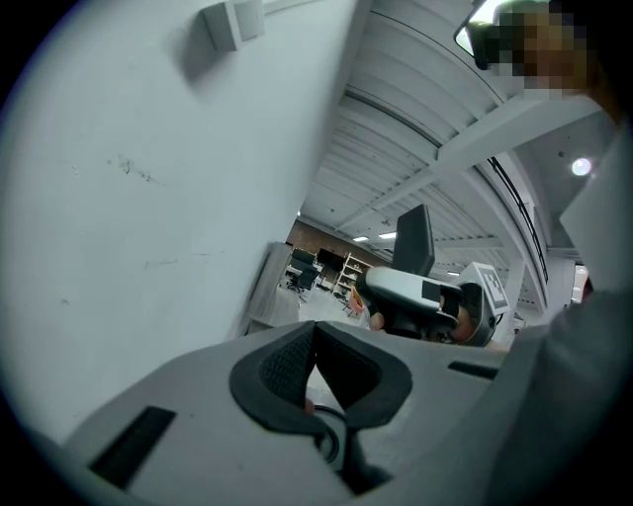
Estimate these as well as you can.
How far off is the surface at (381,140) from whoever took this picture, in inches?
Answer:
56.8 inches
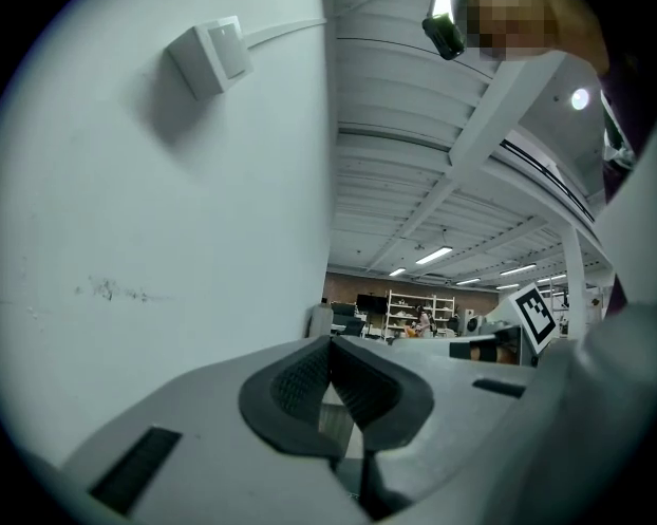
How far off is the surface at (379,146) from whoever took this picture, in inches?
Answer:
48.1 inches
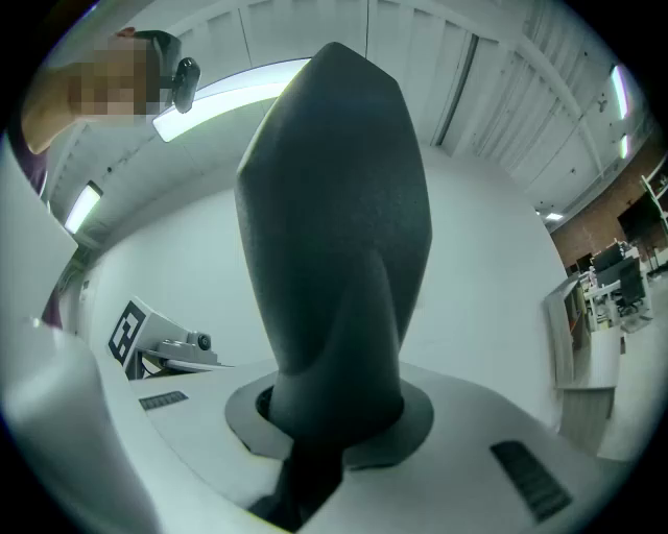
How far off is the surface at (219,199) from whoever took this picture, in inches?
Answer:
37.3 inches
